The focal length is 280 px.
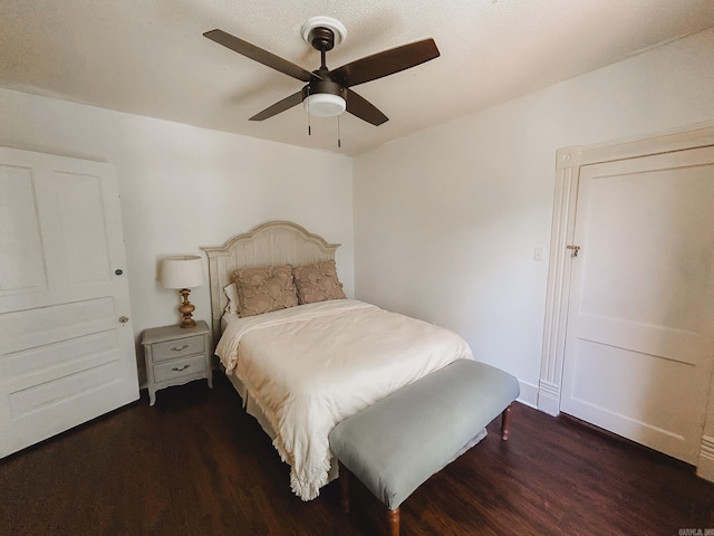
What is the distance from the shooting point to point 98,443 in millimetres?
1937

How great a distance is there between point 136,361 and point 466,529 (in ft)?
8.94

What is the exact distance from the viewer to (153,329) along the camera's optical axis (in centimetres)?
254

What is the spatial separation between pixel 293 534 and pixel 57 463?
5.36 feet

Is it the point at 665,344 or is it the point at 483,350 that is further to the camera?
the point at 483,350

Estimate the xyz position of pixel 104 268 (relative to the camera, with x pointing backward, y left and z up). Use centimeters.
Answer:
(-219, 196, 0)

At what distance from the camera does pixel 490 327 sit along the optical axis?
2561 millimetres

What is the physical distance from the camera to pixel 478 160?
99.5 inches

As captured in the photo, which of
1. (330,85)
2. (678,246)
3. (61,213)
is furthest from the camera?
(61,213)

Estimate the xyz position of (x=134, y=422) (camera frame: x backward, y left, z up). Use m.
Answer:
(-2.15, 1.70, -1.18)

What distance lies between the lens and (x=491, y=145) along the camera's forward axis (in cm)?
242

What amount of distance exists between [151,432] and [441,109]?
3.40 meters

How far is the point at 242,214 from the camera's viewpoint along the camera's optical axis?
3.08 m

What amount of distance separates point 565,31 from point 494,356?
231 cm

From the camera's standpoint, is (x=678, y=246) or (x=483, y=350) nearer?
(x=678, y=246)

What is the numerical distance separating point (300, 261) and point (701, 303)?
10.8 feet

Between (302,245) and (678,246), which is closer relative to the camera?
(678,246)

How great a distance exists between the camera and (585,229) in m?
1.99

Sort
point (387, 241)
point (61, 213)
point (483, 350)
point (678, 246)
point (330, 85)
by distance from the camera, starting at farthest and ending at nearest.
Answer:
point (387, 241), point (483, 350), point (61, 213), point (678, 246), point (330, 85)

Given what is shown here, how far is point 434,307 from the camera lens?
300cm

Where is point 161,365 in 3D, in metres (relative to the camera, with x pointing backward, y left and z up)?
(-2.34, 1.63, -0.81)

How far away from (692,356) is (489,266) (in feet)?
4.23

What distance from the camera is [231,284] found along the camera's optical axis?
9.70ft
